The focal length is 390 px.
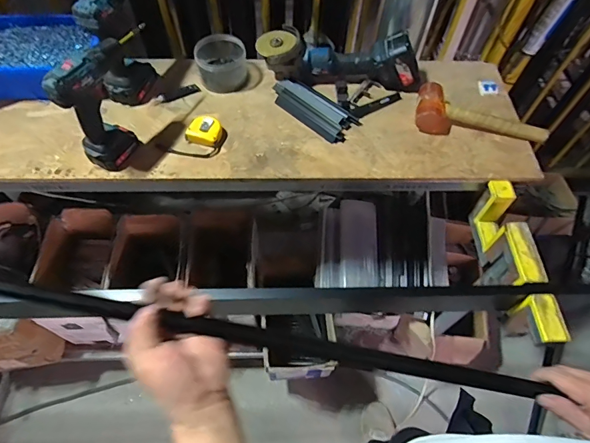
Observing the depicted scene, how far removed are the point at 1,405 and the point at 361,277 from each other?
1.309m

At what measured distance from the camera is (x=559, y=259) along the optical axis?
5.762 ft

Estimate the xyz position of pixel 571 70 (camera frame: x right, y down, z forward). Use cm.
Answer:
(143.3, -78.4, 204.9)

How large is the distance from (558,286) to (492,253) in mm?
136

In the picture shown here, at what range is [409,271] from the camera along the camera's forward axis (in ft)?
3.784

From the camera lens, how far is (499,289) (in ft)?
2.338

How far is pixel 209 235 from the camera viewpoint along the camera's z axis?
1.358 metres

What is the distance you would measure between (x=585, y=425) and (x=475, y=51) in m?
2.115

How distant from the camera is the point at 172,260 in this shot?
4.379 ft

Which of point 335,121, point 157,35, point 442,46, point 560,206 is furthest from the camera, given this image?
point 442,46

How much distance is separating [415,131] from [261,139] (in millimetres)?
345

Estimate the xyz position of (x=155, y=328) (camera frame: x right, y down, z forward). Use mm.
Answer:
(-136, 104, 383)

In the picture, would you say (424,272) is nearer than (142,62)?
No

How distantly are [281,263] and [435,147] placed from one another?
692 millimetres

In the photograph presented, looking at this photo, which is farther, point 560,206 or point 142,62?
point 560,206

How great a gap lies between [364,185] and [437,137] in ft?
0.661

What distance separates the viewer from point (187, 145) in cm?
84.8

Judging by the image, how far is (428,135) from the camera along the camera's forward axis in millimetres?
870

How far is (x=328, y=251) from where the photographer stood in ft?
3.888

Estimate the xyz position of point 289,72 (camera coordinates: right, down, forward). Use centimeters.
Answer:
(-1.4, -34.9, 92.5)

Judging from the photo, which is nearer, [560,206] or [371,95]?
[371,95]

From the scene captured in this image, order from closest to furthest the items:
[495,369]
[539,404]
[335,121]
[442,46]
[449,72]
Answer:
[539,404]
[335,121]
[449,72]
[495,369]
[442,46]

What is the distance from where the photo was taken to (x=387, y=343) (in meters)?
1.389
